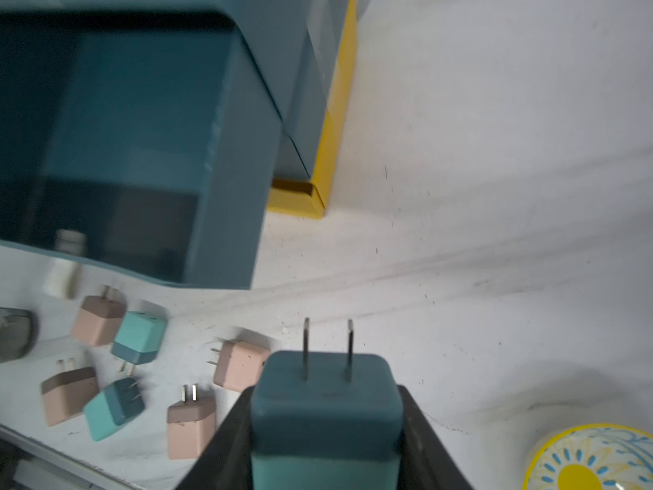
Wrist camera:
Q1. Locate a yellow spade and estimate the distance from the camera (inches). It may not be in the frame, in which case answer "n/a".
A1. n/a

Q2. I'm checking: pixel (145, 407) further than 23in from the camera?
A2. No.

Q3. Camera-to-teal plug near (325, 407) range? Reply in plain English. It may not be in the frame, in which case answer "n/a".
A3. I'd say 2.7in.

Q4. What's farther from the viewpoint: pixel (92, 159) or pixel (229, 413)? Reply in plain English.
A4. Looks like pixel (92, 159).

